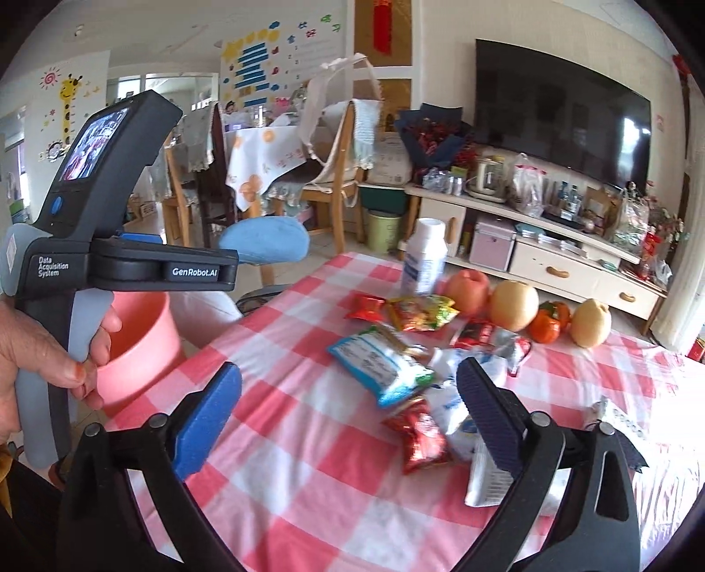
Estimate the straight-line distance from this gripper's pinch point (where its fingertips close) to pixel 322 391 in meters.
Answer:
0.167

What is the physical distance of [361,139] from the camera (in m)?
1.250

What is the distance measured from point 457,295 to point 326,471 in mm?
297

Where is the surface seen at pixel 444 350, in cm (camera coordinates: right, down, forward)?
(11.7, 7.6, 30.7)

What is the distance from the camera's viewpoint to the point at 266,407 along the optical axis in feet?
0.829

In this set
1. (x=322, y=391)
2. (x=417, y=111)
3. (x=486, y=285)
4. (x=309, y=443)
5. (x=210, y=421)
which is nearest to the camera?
(x=210, y=421)

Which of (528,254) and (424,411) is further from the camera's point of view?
(528,254)

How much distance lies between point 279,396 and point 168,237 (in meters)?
2.108

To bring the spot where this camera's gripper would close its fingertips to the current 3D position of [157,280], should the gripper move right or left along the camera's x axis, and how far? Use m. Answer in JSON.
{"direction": "left", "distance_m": 0.096}

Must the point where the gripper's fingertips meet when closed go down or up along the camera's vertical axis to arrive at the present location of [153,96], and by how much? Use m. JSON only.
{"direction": "up", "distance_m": 0.134}

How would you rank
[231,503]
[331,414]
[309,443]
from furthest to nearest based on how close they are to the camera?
[331,414] > [309,443] > [231,503]

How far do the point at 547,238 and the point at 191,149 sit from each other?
2001 millimetres

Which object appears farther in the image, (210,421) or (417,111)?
(417,111)

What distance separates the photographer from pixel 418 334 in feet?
1.194

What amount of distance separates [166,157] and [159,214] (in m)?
1.989

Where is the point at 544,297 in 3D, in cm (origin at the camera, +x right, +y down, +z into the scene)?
(112.0, 5.5, 124.2)

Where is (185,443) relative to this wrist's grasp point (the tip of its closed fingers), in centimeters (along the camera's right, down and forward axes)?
(-5.1, 1.1, -6.8)

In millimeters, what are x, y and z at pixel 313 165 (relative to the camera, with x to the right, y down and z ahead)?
(-200, -695, 1421)

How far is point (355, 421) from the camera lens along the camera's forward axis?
0.245m

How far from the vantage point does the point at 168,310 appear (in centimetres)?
30.7

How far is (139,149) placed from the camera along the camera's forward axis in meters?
0.090

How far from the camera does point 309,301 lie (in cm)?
42.4

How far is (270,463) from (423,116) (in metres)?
1.683

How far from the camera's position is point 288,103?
129.9 cm

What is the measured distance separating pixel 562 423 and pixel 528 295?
0.190 meters

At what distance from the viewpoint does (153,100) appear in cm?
8.5

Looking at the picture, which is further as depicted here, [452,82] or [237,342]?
[452,82]
